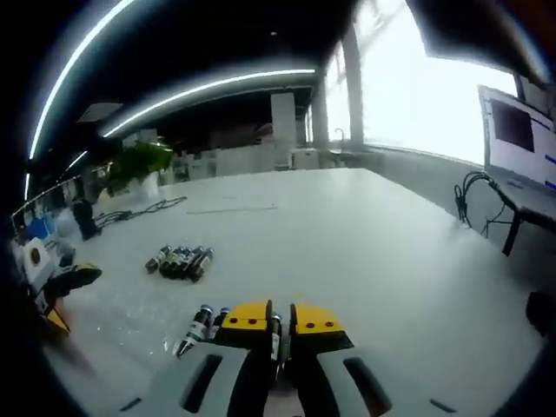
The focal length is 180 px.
<question>From the camera, how far is the spot at x=414, y=193?</question>
<answer>The distance from the camera to the spot at x=414, y=193 comes out to 0.51 metres.</answer>
<question>Find the real distance, not the image one, between the spot at x=167, y=161 and the spot at x=309, y=184.</question>
<answer>Between the spot at x=167, y=161 and the spot at x=309, y=184, the distance is 0.73 metres.</answer>
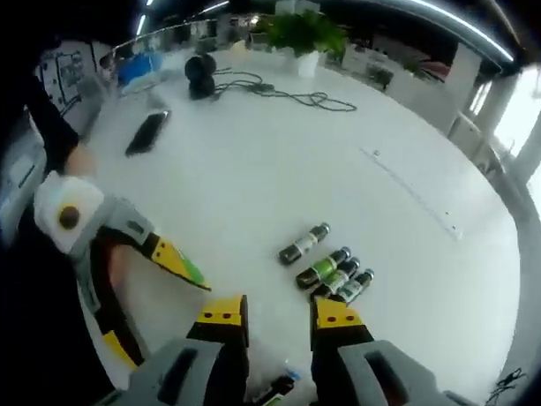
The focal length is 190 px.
<question>From the camera, how far is the spot at x=335, y=97?</question>
<answer>The distance from the camera to the spot at x=335, y=97 comes out to 0.51 metres.</answer>
<question>Find the real distance, not the image one, between the spot at x=244, y=293 and the spot at x=389, y=63.</question>
<answer>Between the spot at x=244, y=293 and the spot at x=389, y=63, the distance is 3.73 metres.</answer>
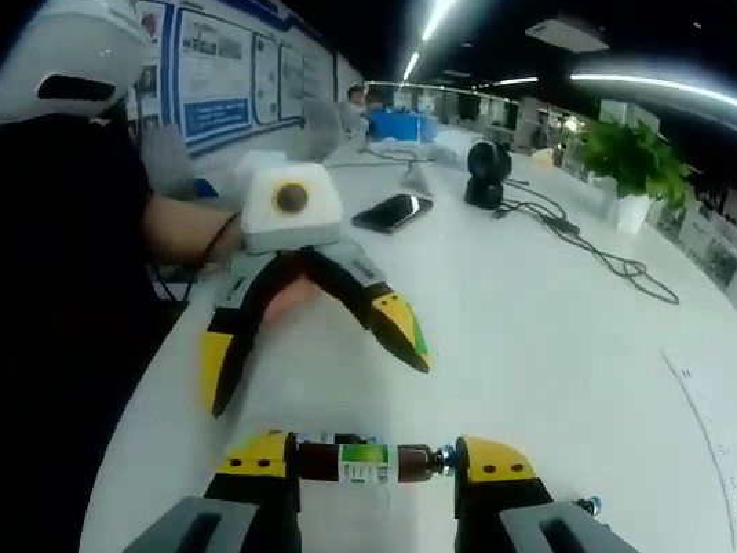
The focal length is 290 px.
<question>From the camera, how far is the spot at x=497, y=181?</question>
<answer>The distance from the camera to the spot at x=497, y=181 comes out to 0.53 metres.</answer>
<question>Find the real distance, not the image one, between the spot at x=258, y=91 and the spot at x=497, y=181.</question>
<answer>Between the spot at x=258, y=91 and the spot at x=497, y=181, the distance is 2.88 metres.</answer>
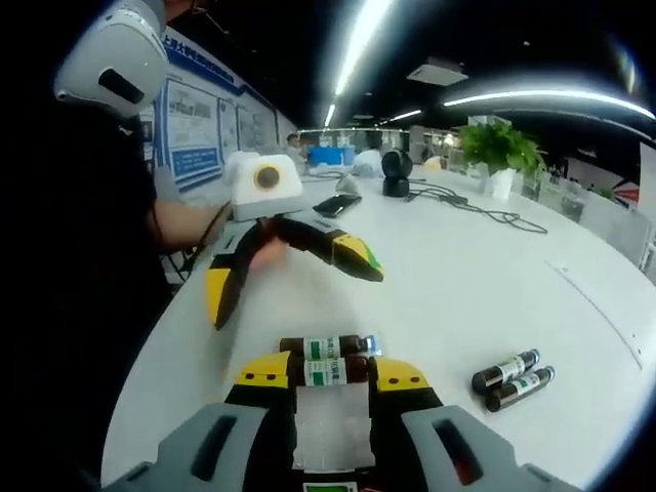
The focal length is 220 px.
<question>From the camera, how far is the spot at x=386, y=263?</question>
<answer>The distance from the camera to the spot at x=386, y=263 comes out to 0.28 metres.</answer>
<question>Find the real distance, not the image one, between the spot at x=281, y=248 and the spot at x=386, y=263.</question>
<answer>Between the spot at x=281, y=248 and the spot at x=386, y=263, the distance is 0.14 metres.</answer>
